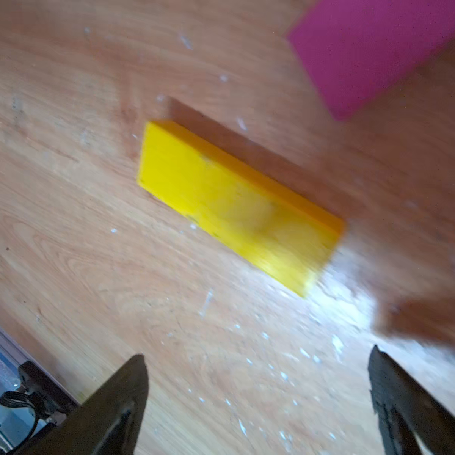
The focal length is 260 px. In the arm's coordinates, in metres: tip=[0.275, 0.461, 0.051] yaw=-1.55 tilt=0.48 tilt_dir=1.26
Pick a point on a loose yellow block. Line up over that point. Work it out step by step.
Loose yellow block: at (237, 204)
Going straight down, the gripper lands at: (290, 316)
Offset right in the picture: about -0.018 m
Offset up in the picture: about 0.053 m
Picture right, in the arm's axes = (cos(yaw), sin(yaw)) = (cos(-1.55), sin(-1.55)) = (0.021, -1.000)
Picture up, in the arm's axes = (-sin(yaw), cos(yaw)) = (1.000, 0.021)
Move = offset right * picture right + offset up * picture up = -0.018 * (0.021, -1.000) + 0.053 * (1.000, 0.021) = (0.053, 0.019) m
Target = tip + move = (0.275, 0.461) + (0.053, 0.019) = (0.328, 0.480) m
Distance to move = sqrt(0.053^2 + 0.019^2) = 0.056 m
Lined up before the move (within 0.02 m)? 0.056 >= 0.02, so no
